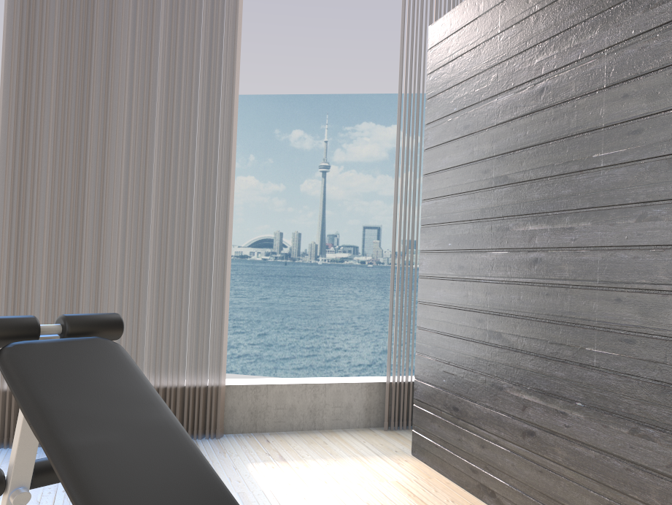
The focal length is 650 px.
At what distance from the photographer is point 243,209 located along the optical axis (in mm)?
34078

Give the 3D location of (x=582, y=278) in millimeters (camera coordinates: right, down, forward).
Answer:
(804, 86, 2106)

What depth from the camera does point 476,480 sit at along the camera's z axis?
264 centimetres

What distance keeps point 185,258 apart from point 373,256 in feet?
96.8

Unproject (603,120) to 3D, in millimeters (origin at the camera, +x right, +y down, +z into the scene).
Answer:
(847, -419, 2053)

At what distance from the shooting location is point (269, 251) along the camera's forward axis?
111ft

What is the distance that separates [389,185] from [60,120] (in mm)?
29908

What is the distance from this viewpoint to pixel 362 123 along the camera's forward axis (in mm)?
33012

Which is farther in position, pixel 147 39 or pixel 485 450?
pixel 147 39

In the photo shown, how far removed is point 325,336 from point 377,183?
8.21 m

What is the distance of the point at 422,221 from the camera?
10.6 ft

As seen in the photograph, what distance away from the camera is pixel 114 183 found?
10.5 ft

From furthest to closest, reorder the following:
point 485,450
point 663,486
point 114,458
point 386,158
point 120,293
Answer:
1. point 386,158
2. point 120,293
3. point 485,450
4. point 663,486
5. point 114,458

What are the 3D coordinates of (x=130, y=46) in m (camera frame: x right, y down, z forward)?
(-1.02, -1.02, 3.23)

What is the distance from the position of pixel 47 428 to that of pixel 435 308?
196 cm

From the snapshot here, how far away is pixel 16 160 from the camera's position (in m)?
3.07

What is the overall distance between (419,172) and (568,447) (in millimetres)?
1976

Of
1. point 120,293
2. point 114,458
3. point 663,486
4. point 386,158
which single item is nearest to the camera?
point 114,458

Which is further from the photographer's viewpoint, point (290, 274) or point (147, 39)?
point (290, 274)

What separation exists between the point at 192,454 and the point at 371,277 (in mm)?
31180

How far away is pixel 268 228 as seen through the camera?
33792 mm

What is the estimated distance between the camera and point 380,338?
3252cm

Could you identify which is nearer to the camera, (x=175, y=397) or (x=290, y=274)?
(x=175, y=397)
